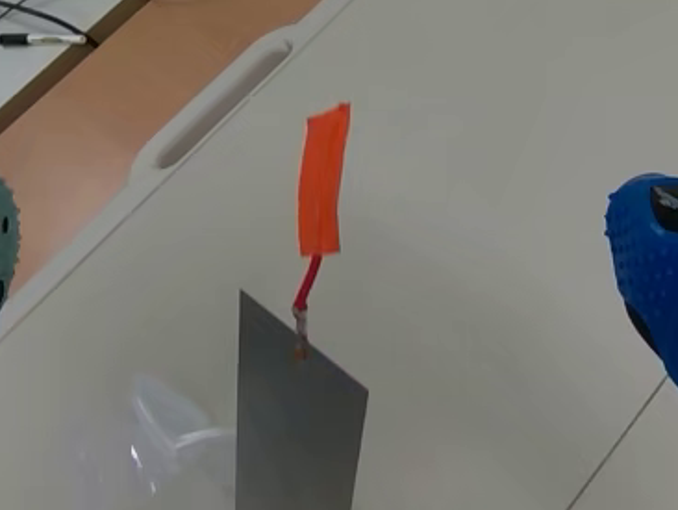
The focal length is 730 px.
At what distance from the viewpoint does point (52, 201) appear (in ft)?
2.47

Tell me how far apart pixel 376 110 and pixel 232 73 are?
11.0 cm

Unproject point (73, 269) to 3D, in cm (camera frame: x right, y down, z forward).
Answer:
(-13.7, 0.7, 38.2)

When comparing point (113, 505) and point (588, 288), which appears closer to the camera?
point (588, 288)

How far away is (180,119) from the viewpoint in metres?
0.42

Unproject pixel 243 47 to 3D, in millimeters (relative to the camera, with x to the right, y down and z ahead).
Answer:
(-103, -224, 771)

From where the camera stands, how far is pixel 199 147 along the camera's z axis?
0.40 metres

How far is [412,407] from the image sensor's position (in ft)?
0.96

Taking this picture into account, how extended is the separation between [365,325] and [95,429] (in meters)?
0.13

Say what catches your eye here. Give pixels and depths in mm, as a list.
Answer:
- plate (301, 484): 189 mm

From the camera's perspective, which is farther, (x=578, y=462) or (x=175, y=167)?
(x=175, y=167)

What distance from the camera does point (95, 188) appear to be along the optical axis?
0.74 metres

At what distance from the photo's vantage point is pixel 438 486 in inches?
10.84

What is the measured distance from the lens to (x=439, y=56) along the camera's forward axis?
372mm

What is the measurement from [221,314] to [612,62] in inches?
8.68

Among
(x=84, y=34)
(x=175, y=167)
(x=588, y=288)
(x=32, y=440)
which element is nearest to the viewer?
(x=588, y=288)

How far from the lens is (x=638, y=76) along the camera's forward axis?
326mm

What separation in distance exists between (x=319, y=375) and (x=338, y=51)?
26.9 cm
